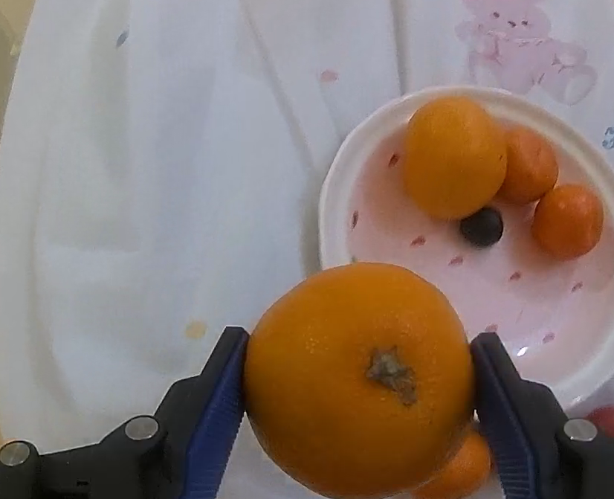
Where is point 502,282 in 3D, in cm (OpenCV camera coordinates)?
(11.1, 2.0, 24.3)

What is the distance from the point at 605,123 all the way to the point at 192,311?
0.967 feet

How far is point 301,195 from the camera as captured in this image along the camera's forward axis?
0.805 ft

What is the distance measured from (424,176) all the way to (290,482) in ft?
0.540

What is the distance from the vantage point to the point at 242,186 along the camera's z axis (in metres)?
0.244

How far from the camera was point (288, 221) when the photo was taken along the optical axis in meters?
0.239

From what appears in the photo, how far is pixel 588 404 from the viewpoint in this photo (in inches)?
8.39

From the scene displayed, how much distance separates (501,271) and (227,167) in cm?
16.5

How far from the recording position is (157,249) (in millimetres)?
222

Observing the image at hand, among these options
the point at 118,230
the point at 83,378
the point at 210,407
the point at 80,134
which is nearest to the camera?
the point at 210,407

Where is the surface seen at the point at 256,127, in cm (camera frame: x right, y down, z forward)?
(-3.0, -7.0, 25.8)

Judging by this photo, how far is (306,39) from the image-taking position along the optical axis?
0.280 m

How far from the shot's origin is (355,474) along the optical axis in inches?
3.55

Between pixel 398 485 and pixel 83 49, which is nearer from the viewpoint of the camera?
pixel 398 485

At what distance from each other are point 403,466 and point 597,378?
0.555ft

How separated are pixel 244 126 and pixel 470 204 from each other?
0.135 meters

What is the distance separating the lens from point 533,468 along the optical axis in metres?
0.066

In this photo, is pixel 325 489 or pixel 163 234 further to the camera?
pixel 163 234

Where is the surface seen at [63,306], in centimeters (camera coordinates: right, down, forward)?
(-12.7, 3.1, 21.3)

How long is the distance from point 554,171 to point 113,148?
0.827 ft

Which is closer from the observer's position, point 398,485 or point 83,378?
point 398,485

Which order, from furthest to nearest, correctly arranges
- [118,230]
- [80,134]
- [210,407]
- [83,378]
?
[80,134] > [118,230] > [83,378] > [210,407]

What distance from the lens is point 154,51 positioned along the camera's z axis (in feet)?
0.818
